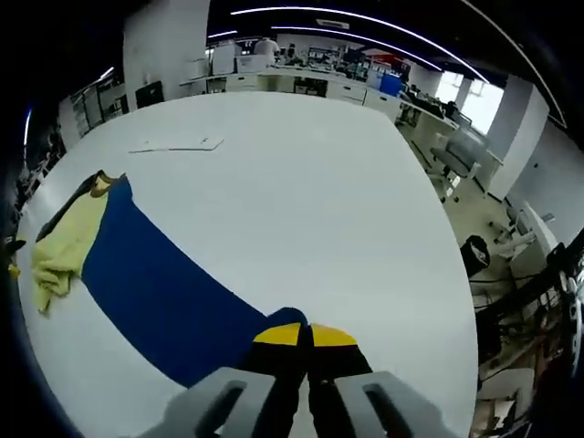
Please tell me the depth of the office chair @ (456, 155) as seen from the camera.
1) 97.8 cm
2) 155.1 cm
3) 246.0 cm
2)
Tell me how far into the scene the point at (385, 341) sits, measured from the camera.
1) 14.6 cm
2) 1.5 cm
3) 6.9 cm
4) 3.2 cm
1)
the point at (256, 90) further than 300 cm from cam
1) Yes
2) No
2)
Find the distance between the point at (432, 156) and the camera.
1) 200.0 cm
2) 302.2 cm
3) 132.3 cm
1)
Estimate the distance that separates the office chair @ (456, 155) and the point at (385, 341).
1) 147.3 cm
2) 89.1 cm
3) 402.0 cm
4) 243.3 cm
4)
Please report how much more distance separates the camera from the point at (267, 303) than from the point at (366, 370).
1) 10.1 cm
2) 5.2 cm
1)
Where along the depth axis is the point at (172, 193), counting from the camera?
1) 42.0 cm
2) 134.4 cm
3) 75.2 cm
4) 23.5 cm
4)
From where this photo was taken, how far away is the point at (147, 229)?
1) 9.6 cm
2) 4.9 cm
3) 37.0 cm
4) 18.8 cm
4)
